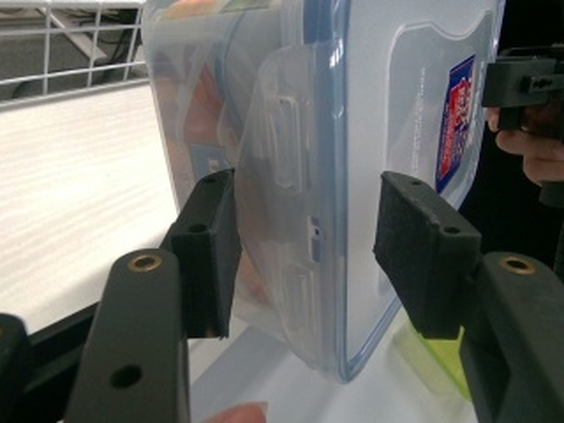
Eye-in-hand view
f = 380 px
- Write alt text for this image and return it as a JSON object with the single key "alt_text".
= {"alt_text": "Close-up of dark gripper jaws on either side of a clear plastic container with a blue-edged lid, above a pale surface."}
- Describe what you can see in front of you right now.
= A clear plastic container with a white, blue-edged lid is between my two dark gripper jaws, tilted on its side above a pale surface. Part of a white wire rack or basket shows at the upper left, and something yellow-green is partly hidden at the lower right. At the right edge, a hand is next to another dark gripper-like part.
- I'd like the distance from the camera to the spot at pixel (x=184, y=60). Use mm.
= 129
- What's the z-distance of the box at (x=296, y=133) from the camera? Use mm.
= 104
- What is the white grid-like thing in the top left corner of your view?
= Part of a wire rack or basket
